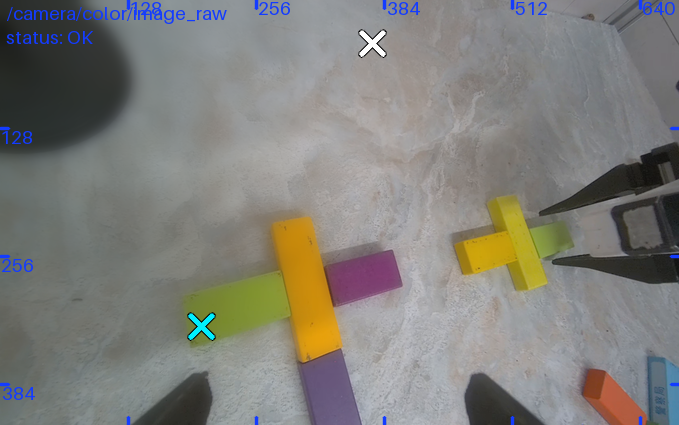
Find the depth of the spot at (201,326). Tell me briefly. Estimated at 15.3 centimetres.
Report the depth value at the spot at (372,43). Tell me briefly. Somewhere near 29.8 centimetres.
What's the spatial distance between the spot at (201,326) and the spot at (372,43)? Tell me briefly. 29.5 centimetres
